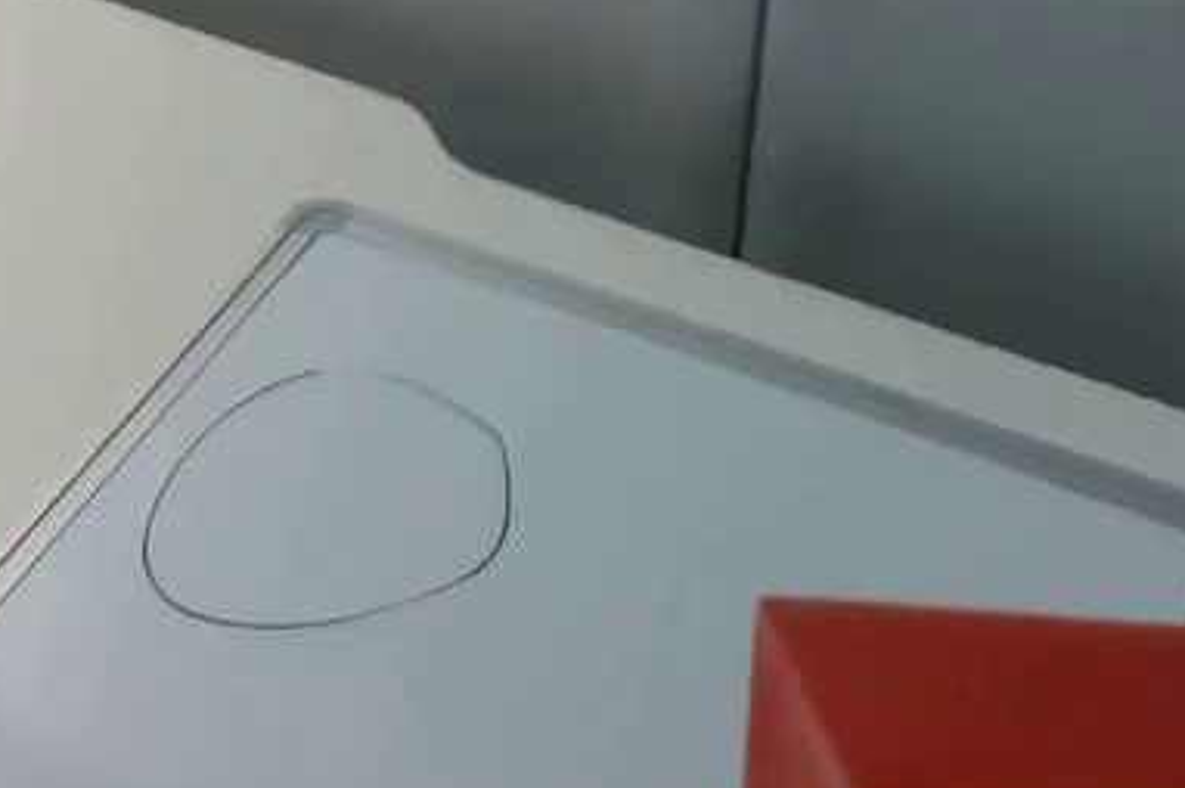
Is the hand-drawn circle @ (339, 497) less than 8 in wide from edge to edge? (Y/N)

Y

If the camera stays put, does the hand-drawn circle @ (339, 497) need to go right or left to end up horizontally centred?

Right

